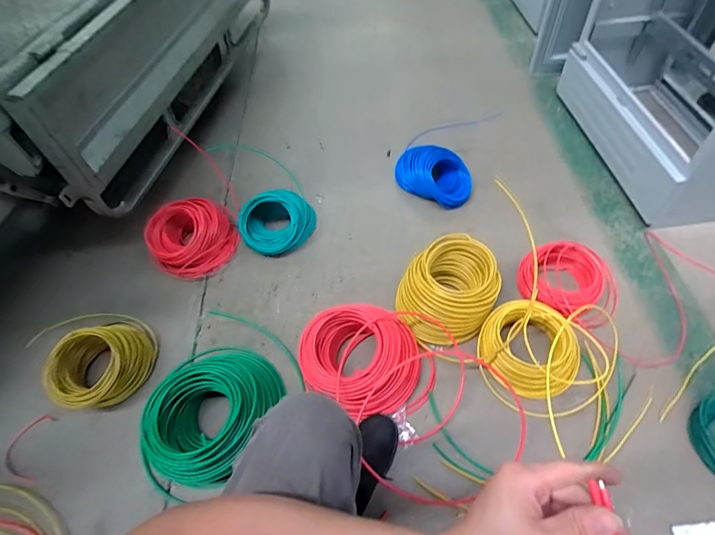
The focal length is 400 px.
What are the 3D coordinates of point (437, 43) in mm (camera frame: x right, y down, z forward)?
(410, -1148, 2046)

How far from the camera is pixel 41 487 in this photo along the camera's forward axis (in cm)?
89.0

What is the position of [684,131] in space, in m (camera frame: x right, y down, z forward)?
(1.099, -0.457, 1.300)

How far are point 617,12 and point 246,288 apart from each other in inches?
56.66

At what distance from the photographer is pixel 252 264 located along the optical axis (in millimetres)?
1135

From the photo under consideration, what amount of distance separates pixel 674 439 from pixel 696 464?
2.15 inches

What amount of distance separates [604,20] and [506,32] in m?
0.56

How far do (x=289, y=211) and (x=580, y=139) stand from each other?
1.02 meters

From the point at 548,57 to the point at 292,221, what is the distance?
1155 mm

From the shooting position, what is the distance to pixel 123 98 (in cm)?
104.8

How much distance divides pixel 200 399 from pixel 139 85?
0.84m

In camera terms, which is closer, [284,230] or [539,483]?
[539,483]

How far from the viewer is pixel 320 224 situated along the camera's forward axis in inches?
47.88

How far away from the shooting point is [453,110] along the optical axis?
142.1 centimetres

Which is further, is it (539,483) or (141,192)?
(141,192)

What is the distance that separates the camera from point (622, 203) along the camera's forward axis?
116.9cm

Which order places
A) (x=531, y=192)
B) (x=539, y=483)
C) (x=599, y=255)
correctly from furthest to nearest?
(x=531, y=192), (x=599, y=255), (x=539, y=483)

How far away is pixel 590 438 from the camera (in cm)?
81.5

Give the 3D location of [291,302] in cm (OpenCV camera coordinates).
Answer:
(-17.2, 9.2, 105.2)

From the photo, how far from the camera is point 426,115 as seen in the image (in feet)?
4.61

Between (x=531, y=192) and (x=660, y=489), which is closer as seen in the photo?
(x=660, y=489)

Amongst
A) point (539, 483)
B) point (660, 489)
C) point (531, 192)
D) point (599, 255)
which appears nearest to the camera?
point (539, 483)

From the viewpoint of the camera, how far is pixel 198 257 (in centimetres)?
107.9
